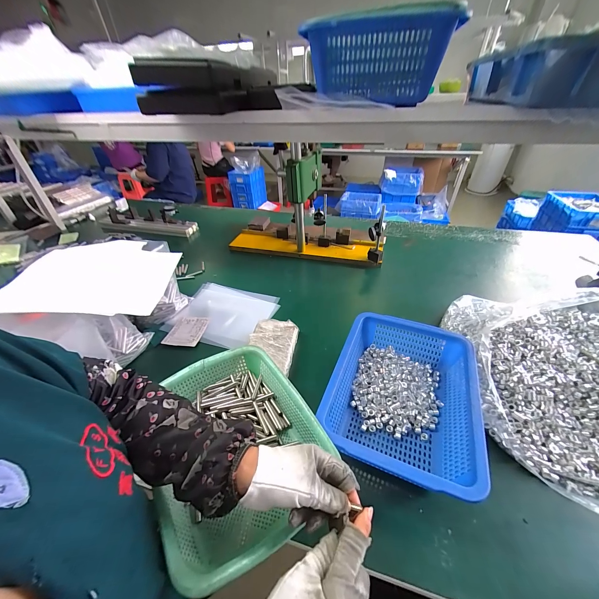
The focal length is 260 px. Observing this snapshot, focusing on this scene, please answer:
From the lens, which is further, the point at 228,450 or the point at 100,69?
the point at 100,69

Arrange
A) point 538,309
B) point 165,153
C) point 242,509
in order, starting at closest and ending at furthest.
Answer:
point 242,509, point 538,309, point 165,153

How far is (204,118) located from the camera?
1.685ft

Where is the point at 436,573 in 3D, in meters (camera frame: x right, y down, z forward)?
(0.178, 0.355, 0.339)

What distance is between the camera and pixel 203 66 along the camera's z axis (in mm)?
383

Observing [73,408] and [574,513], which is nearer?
[73,408]

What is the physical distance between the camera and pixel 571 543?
0.360 meters

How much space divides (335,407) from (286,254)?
0.708 metres

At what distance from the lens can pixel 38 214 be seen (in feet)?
4.682

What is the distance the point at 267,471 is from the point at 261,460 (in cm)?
1.4

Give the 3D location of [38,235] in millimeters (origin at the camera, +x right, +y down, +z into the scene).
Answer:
(-1305, -322, 1306)

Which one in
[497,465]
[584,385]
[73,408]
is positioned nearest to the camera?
[73,408]

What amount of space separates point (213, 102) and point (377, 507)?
70.0 cm

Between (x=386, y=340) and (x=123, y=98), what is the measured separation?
2.565ft

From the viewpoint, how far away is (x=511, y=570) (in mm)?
336

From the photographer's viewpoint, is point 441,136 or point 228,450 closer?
point 228,450

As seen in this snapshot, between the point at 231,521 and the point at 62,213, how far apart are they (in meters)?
1.916

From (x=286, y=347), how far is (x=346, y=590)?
16.90 inches

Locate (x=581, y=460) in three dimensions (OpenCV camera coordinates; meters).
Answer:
(0.459, 0.263, 0.426)

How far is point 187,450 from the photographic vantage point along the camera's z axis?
0.267m

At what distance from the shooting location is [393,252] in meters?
1.029

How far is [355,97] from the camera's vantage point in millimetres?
429

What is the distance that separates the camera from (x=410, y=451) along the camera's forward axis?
45.3 cm
